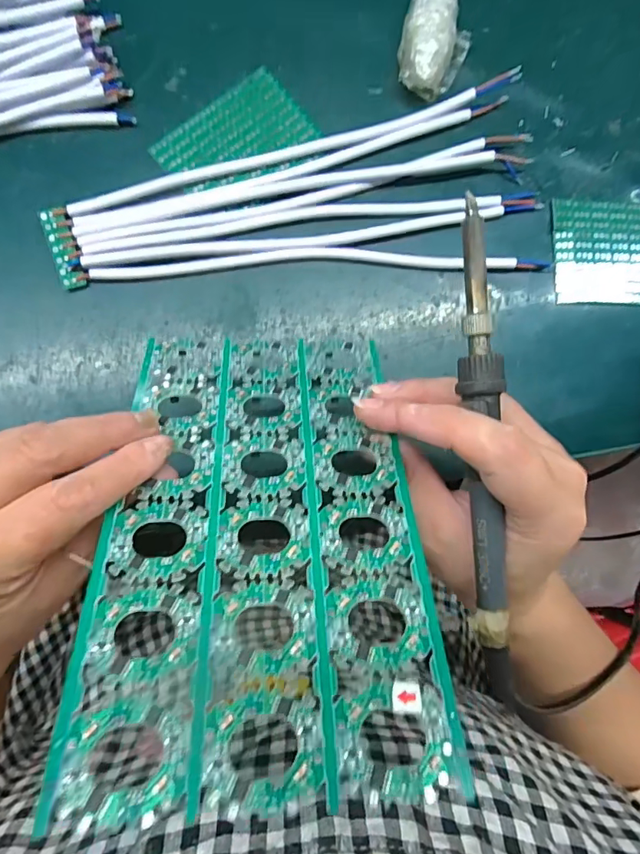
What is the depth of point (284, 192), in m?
0.299
